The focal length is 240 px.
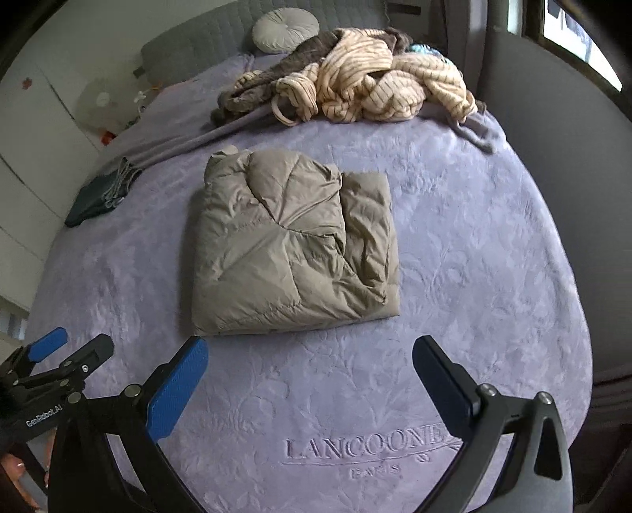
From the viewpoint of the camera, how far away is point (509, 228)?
321 mm

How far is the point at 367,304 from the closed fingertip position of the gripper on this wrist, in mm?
114

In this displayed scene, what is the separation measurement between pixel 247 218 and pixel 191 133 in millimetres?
599

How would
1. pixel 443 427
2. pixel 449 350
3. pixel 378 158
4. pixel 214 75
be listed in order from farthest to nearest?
pixel 214 75 → pixel 378 158 → pixel 449 350 → pixel 443 427

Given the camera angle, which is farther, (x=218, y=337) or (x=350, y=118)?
(x=350, y=118)

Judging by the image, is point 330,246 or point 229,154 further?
point 229,154

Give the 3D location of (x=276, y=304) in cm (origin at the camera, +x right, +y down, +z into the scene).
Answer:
(-3.4, 3.6, 24.3)

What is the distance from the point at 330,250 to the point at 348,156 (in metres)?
0.299

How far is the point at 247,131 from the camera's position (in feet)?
1.987

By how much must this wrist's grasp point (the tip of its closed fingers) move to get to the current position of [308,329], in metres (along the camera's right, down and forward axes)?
(-0.004, 0.044, 0.181)

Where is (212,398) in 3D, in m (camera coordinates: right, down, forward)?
(-0.141, 0.188, 0.293)

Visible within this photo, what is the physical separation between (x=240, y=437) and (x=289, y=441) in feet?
0.226

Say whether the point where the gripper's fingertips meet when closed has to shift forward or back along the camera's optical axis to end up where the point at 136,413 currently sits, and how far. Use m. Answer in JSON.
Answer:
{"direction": "back", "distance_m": 0.075}

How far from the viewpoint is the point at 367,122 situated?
534mm

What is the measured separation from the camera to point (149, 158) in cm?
64.6

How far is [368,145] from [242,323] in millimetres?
443

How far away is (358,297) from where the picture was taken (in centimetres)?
23.8

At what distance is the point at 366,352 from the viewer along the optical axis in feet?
0.964

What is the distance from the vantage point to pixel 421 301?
315 millimetres

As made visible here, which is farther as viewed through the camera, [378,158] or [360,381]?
[378,158]

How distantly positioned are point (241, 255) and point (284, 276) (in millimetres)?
67

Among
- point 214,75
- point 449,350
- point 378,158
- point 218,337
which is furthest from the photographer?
point 214,75

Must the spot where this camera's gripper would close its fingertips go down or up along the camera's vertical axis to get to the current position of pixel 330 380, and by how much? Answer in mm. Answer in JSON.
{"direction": "down", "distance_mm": 105}

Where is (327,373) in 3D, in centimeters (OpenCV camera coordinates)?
(2.2, 13.4, 28.7)

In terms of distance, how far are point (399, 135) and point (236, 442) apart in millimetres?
655

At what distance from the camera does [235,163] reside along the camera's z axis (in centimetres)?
35.3

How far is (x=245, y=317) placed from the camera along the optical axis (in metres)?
0.250
